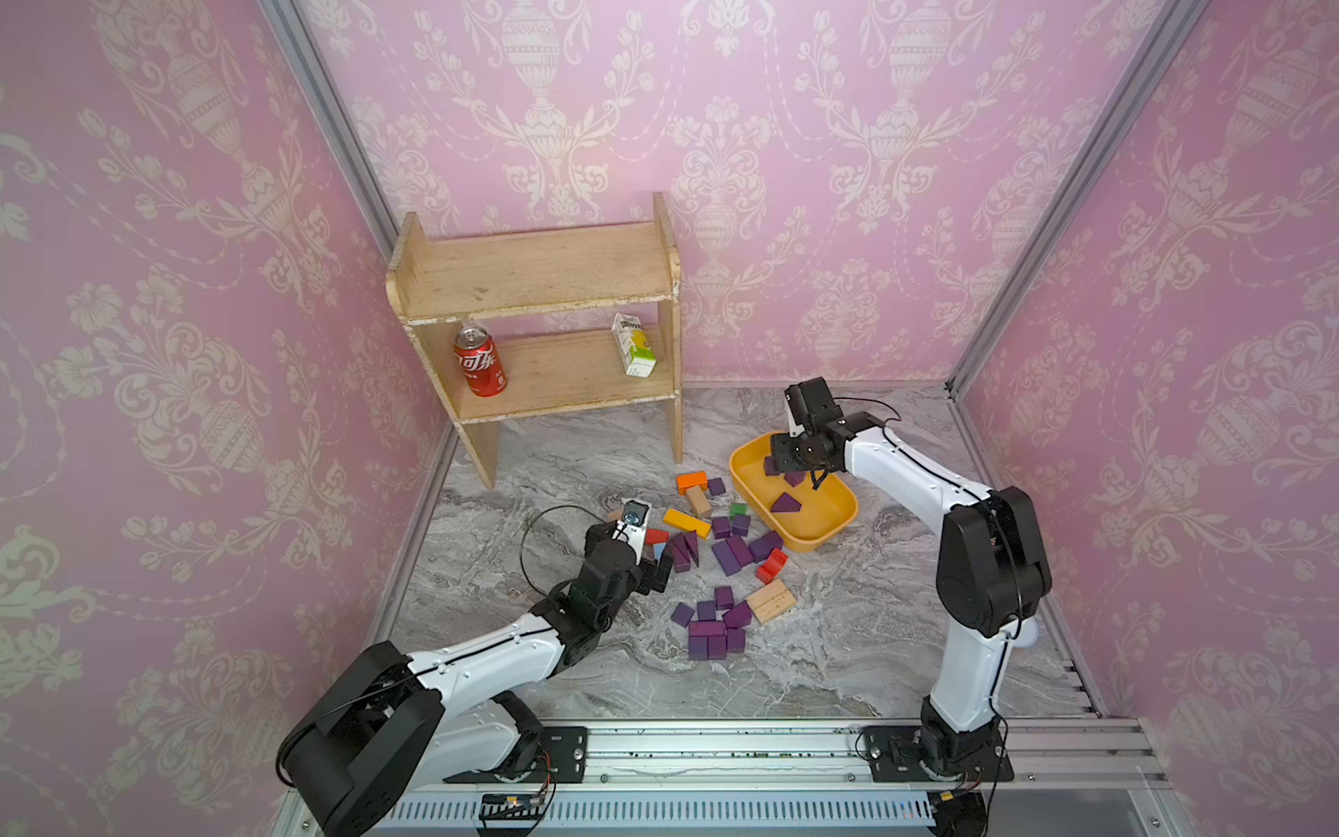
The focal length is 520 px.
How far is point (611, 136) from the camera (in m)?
0.838
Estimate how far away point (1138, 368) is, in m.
0.783
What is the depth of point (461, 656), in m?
0.505
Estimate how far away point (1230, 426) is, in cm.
65.5
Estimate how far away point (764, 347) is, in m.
1.180
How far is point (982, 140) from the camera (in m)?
0.837
